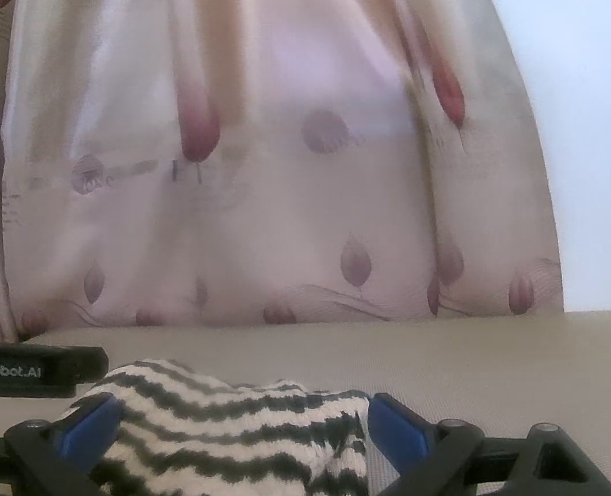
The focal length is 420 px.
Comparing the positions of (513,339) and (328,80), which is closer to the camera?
(513,339)

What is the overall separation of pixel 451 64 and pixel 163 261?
0.63m

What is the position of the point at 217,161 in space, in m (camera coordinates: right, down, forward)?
(-0.139, -0.141, 0.680)

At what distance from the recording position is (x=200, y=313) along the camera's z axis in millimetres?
769

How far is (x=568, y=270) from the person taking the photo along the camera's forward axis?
2.313 ft

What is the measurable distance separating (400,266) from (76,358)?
640mm

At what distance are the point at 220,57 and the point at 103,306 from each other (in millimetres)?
536

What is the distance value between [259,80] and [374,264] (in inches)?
14.49

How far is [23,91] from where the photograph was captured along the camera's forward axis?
68.5 centimetres

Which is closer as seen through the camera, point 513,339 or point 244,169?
point 513,339

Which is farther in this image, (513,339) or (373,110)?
(373,110)

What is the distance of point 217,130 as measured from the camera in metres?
0.67

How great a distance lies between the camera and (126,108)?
0.75 metres

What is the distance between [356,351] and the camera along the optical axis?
55.7 centimetres

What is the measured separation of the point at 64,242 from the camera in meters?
0.77

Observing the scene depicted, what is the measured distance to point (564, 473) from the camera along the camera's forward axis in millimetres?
69

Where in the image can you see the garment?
[230, 439]

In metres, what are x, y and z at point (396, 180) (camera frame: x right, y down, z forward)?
(0.157, -0.116, 0.723)
